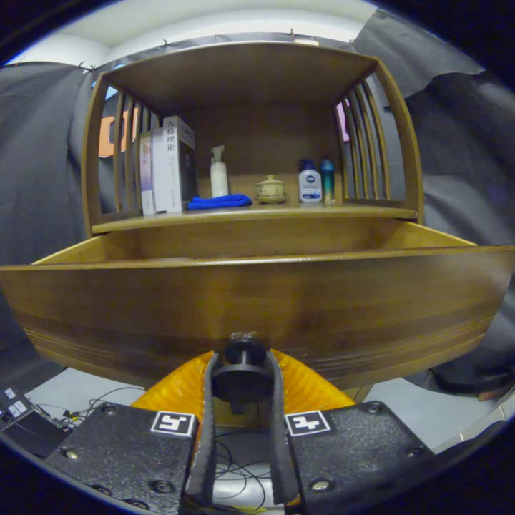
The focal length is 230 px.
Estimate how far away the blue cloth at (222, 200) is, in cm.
50.5
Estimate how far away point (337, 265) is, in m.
0.135
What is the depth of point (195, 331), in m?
0.146
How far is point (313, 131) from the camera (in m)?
0.533
